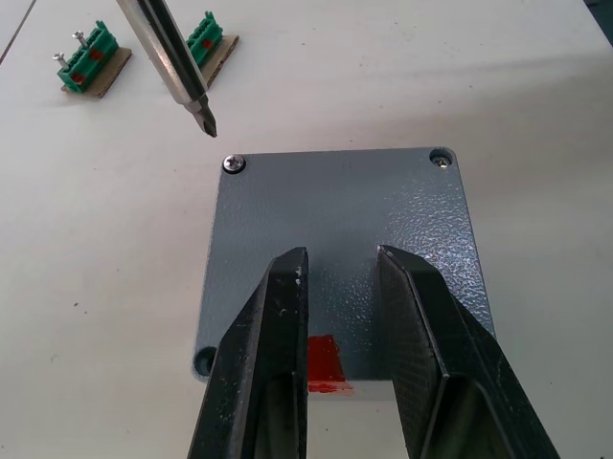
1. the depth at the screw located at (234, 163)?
123 millimetres.
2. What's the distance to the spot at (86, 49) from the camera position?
231 millimetres.
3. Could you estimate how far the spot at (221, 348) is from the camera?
65 millimetres.
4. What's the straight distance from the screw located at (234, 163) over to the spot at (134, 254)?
94 millimetres.
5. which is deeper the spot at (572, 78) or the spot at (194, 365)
The spot at (572, 78).
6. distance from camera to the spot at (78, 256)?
187 millimetres.
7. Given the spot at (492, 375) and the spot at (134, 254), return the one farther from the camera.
The spot at (134, 254).
